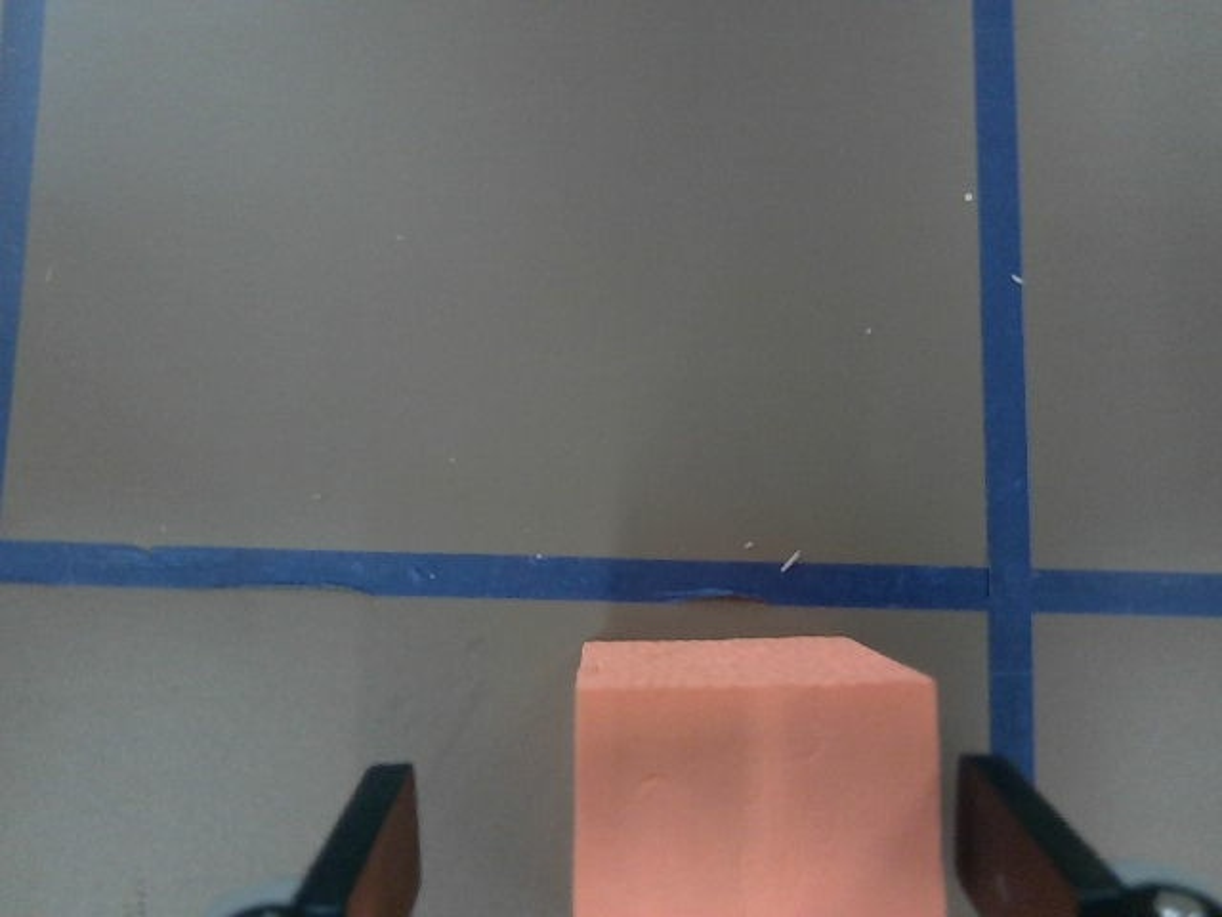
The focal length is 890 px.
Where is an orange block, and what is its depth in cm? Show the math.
Position in the image: (757, 774)
Edge pixels: (575, 777), (938, 777)
Size in pixels = 938 − 575 = 363 px
True size ≈ 5.5 cm
Distance = focal length × true size ÷ size in pixels = 890 × 5.5 ÷ 363 = 13.5 cm
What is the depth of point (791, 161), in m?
0.21
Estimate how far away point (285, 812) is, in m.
0.20
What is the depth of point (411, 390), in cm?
20.3
